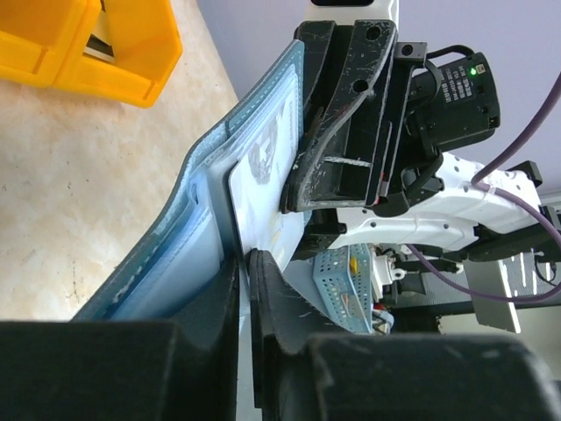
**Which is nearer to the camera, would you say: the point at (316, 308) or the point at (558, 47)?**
The point at (316, 308).

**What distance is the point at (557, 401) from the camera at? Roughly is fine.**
~3 cm.

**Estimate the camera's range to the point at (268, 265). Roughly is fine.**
~13 cm.

